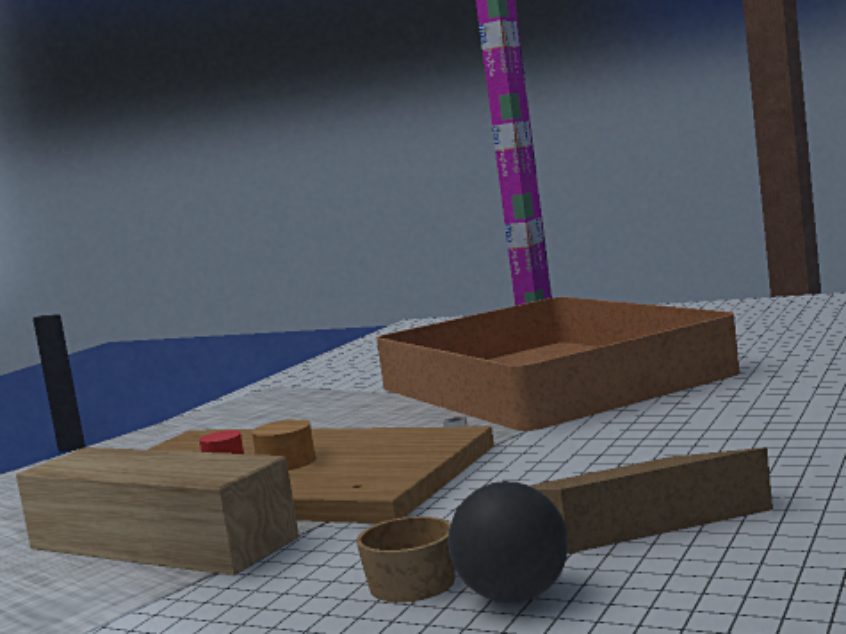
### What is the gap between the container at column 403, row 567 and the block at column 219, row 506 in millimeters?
60

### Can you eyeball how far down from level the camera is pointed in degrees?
8

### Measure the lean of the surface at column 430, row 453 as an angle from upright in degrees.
90

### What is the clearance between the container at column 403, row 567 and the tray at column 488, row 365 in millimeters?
190

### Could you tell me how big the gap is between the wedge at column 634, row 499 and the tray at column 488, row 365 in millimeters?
88

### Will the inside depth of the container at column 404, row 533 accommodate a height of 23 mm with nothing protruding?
no

